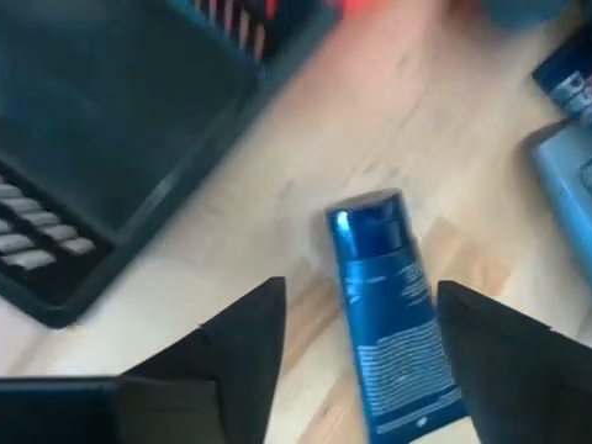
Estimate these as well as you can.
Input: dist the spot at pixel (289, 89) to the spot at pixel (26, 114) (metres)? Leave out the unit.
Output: 0.091
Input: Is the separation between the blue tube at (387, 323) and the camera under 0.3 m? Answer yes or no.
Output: yes
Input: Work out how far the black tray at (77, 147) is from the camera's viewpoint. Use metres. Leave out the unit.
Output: 0.143
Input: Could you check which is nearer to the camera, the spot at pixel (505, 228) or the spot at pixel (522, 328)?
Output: spot at pixel (522, 328)
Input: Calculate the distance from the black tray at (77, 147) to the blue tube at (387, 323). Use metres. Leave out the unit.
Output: 0.123
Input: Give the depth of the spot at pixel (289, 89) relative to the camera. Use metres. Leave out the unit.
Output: 0.159
